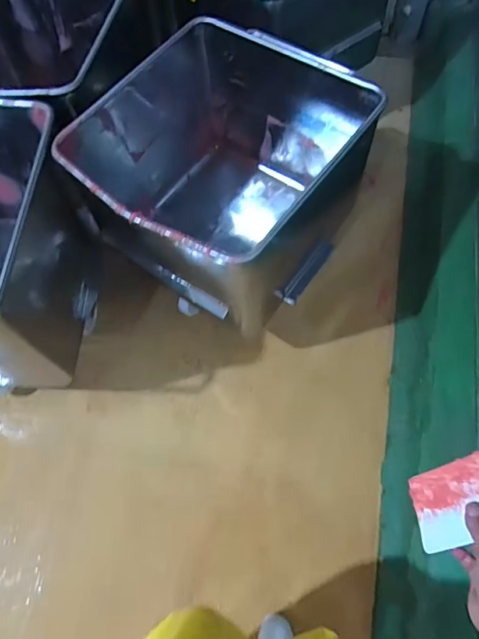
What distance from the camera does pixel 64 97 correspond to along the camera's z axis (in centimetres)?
124.3

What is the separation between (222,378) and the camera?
155.8cm

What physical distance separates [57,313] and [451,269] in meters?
1.280

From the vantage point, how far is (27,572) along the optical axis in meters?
1.334

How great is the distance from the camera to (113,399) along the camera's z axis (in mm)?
1558

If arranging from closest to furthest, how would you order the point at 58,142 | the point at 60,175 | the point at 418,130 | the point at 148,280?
the point at 58,142 → the point at 60,175 → the point at 148,280 → the point at 418,130

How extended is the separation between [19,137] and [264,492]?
1.391 metres

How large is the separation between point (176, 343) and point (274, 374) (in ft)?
1.214

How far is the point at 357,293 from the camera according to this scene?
5.492 ft

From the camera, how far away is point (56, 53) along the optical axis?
1786 mm

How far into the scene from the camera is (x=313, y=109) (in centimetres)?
136.5

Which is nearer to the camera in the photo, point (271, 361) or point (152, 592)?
point (152, 592)

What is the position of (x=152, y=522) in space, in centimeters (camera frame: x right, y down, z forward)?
(-27.8, 64.6, 140.8)

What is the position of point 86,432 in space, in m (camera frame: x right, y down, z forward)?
(-0.524, 0.387, 1.512)

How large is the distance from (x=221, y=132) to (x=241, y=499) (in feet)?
4.386

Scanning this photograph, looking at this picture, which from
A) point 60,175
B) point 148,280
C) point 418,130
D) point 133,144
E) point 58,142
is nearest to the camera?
point 58,142

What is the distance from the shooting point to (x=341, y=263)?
1.717m

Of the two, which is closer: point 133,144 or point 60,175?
point 60,175

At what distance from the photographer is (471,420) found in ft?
4.196

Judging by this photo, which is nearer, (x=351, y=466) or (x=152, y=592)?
(x=152, y=592)

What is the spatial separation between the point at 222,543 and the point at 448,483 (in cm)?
95.1

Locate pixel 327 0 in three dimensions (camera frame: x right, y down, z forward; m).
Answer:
(0.358, -1.295, 1.790)

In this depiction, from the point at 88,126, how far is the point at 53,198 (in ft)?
0.762
